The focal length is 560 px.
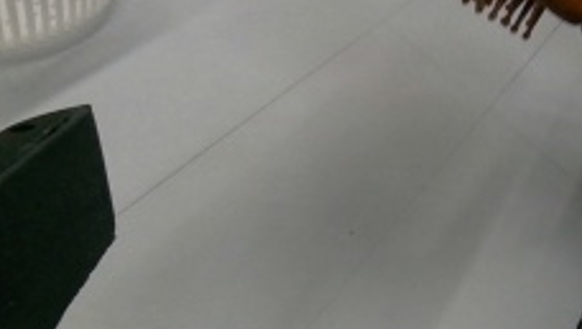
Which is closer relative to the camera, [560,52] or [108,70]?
[108,70]

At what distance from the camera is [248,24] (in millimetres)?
332

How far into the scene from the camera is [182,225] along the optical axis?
0.815 ft

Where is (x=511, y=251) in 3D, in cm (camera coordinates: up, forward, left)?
(-4.8, 29.3, -12.1)

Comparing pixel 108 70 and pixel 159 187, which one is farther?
pixel 108 70

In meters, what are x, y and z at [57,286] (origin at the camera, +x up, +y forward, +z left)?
(-0.016, 0.077, 0.031)

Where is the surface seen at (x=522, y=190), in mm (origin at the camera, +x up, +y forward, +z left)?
(-15, 322, -140)

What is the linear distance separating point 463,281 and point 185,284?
0.448 feet

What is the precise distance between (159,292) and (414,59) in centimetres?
22.3

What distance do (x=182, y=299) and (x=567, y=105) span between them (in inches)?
12.02

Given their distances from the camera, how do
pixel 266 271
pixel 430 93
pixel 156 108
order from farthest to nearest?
1. pixel 430 93
2. pixel 156 108
3. pixel 266 271

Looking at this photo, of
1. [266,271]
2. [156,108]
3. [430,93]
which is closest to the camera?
[266,271]

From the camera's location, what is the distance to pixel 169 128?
275 mm

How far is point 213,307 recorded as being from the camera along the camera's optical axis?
231 millimetres

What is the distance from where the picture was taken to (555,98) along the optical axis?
1.261 ft

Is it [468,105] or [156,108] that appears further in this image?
[468,105]

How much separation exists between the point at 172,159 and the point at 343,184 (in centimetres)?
8.5

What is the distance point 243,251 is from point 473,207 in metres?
0.135

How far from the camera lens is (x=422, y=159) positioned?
1.023 feet

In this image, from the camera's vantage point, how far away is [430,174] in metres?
0.307

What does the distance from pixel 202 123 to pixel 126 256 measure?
0.080 m

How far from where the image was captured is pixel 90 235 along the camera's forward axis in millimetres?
84

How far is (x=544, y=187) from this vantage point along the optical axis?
1.080 ft
